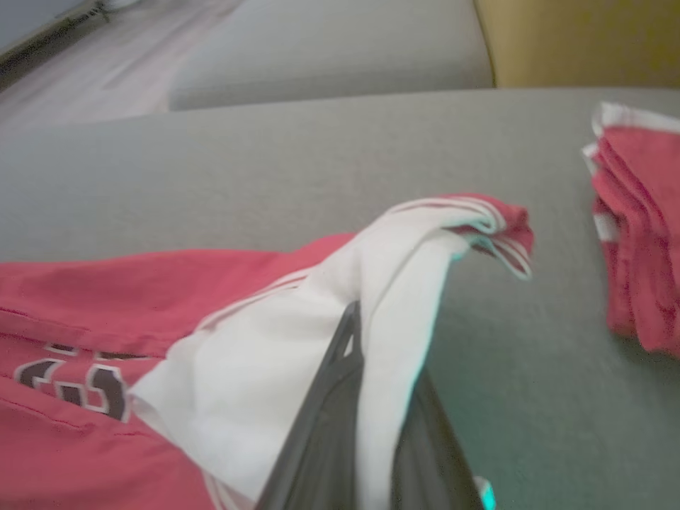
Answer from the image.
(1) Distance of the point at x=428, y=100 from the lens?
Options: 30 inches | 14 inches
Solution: 14 inches
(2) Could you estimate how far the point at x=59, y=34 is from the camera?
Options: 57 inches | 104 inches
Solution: 104 inches
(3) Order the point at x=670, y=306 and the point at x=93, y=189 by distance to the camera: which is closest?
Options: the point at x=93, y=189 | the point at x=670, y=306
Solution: the point at x=670, y=306
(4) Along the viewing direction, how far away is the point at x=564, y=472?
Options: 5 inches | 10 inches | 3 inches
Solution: 5 inches
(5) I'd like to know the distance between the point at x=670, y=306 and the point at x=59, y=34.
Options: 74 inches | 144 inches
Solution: 144 inches
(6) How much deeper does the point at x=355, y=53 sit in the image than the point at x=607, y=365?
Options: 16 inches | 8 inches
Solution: 16 inches
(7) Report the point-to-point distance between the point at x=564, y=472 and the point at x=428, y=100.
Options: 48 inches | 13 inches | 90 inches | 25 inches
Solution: 13 inches
